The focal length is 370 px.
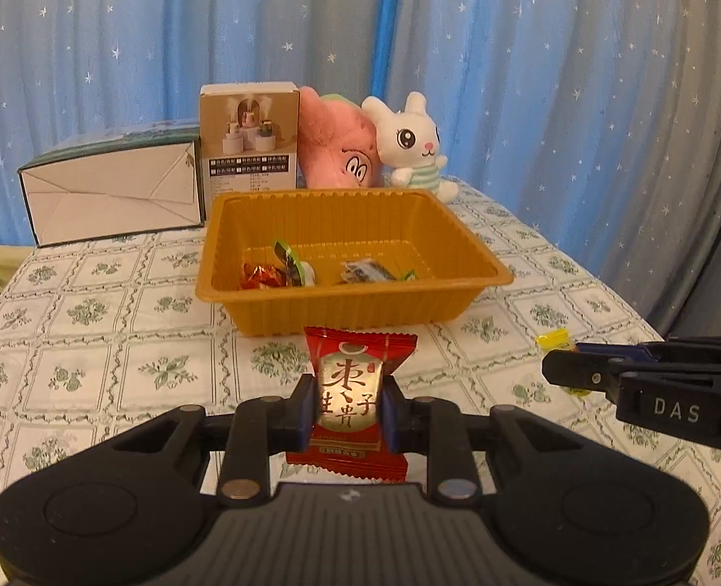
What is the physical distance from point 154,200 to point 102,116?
46.3cm

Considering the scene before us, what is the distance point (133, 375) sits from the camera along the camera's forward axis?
266mm

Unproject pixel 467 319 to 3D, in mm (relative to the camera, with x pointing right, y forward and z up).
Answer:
(112, 376, -28)

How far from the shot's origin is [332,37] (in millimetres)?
565

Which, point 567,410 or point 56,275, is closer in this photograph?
point 567,410

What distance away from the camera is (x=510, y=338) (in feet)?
1.183

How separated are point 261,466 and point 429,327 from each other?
308mm

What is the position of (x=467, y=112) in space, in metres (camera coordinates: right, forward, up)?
(0.242, 0.734, 0.403)

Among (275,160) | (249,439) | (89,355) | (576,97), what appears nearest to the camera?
(249,439)

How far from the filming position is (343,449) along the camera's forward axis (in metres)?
0.141

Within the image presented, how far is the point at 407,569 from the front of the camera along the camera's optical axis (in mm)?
42

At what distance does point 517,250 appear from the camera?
51.2cm

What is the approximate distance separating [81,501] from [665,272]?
1.368 metres

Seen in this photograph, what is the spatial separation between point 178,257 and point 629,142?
111.3cm

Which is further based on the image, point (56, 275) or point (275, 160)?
point (275, 160)

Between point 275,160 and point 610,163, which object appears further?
point 610,163

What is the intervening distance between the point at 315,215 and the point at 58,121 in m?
0.780

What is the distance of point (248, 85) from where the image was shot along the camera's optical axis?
1.445 feet

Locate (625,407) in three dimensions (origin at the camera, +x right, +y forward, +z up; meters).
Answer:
(0.101, 0.110, -0.043)

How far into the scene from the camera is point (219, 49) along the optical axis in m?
0.599

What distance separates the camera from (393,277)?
0.380m

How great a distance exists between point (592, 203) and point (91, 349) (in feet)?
3.760

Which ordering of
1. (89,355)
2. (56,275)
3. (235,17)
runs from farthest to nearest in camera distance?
(235,17), (56,275), (89,355)
